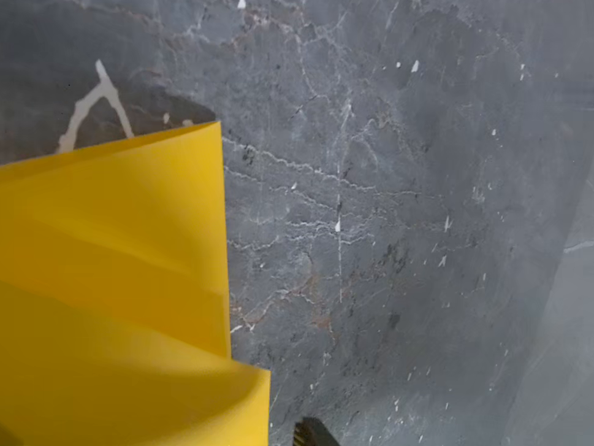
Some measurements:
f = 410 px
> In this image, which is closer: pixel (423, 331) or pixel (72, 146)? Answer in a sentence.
Pixel (72, 146) is nearer.
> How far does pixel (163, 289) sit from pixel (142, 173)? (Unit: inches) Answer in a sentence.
It's about 1.2in.
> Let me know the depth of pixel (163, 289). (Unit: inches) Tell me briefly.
4.1in, roughly.
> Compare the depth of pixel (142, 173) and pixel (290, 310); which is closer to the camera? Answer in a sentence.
Pixel (142, 173) is closer to the camera.
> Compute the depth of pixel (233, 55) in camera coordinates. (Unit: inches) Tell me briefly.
Depth: 4.4in.
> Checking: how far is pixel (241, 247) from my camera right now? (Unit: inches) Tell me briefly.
Looks like 5.2in.
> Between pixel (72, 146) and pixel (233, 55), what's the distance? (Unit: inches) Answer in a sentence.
The distance is about 2.1in.
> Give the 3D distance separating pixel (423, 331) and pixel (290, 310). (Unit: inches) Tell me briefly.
Best guess: 6.2in.
